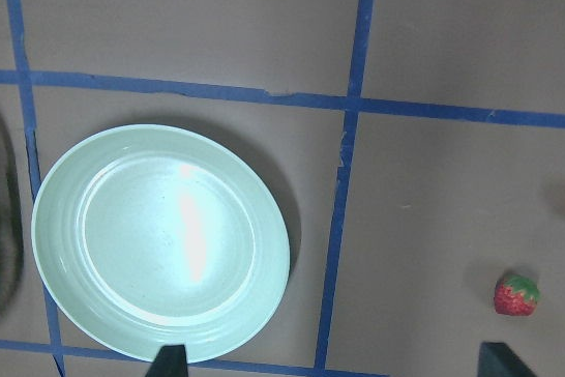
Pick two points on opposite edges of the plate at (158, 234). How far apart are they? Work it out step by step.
Physical size: about 19.5 cm
Edge pixels: (32, 243), (288, 243)
Size in pixels = 288 - 32 = 256 px
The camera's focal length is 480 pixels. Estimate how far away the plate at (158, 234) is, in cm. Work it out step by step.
Depth = focal length * physical size / size in pixels = 480 * 19.5 / 256 = 36.6 cm
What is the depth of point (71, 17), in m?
0.330
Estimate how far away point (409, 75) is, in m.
0.337
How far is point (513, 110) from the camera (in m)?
0.343
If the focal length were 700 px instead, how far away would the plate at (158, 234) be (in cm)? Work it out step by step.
Depth = focal length * physical size / size in pixels = 700 * 19.5 / 256 = 53.3 cm
